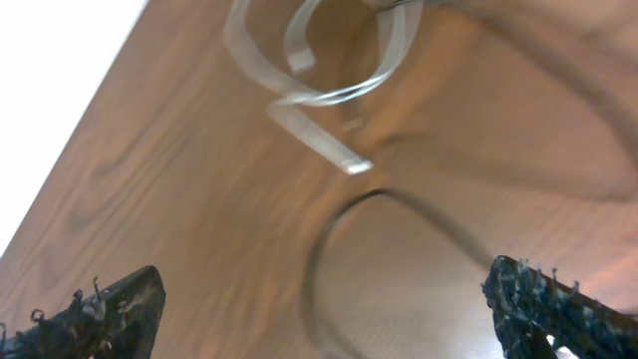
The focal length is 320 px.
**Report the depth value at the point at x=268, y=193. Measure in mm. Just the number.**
326

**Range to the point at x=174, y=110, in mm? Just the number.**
366

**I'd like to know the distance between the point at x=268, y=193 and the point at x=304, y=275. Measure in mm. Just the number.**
87

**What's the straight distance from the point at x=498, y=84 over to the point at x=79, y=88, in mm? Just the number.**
457

